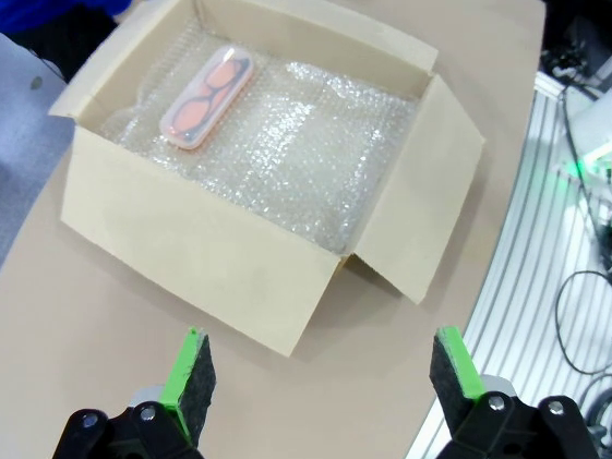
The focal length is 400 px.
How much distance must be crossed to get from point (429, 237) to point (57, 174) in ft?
1.66

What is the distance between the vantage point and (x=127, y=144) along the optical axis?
482mm

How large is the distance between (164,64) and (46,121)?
4.835 feet

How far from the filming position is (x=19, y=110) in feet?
5.07

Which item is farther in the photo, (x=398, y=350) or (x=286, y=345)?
(x=398, y=350)

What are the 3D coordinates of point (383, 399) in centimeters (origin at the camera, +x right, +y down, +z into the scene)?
(9.0, 19.8, 42.6)

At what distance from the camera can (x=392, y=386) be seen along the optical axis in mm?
430

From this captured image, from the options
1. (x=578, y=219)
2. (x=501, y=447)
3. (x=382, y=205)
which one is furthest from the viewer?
(x=578, y=219)

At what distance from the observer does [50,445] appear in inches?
15.26

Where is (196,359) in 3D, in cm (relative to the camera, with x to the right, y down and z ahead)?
(-3.5, 4.2, 12.0)

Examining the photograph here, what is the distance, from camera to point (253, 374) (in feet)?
1.41

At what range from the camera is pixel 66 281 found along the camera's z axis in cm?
44.9

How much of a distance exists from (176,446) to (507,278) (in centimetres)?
65.8

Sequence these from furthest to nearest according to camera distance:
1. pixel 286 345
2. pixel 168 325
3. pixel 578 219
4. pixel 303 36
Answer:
pixel 578 219
pixel 303 36
pixel 168 325
pixel 286 345

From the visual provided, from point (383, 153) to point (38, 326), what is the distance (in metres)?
0.51

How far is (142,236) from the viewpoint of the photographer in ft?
1.36

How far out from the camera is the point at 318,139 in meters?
0.50

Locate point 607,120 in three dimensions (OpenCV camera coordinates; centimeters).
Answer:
(58.4, -21.2, 58.7)

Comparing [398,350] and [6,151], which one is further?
[6,151]

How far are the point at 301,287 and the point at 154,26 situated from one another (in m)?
0.39

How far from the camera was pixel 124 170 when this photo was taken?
397mm

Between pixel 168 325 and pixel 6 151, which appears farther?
pixel 6 151

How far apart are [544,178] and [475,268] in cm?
36.2
